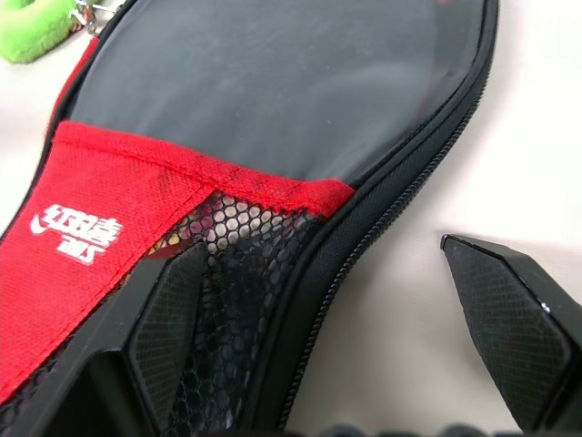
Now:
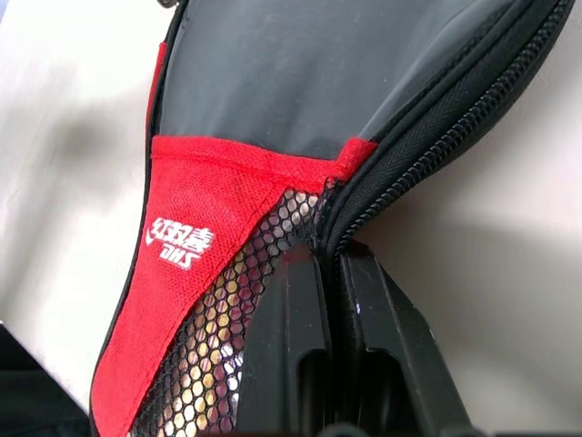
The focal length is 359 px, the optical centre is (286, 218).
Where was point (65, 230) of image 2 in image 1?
out of view
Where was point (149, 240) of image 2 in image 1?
moved
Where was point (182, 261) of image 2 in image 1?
moved
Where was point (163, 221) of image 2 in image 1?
moved
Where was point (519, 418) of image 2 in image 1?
out of view
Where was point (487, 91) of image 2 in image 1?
on the gripper
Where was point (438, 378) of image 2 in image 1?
on the gripper
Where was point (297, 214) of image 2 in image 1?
moved
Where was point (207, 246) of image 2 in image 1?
moved
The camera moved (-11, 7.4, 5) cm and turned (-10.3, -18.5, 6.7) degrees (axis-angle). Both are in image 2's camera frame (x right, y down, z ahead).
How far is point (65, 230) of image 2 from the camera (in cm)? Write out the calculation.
Match in image 1: out of view, so can't triangulate
Depth ≈ 27.0 cm
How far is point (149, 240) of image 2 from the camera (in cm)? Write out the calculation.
Match in image 1: it moved, so can't triangulate
Depth ≈ 14.2 cm
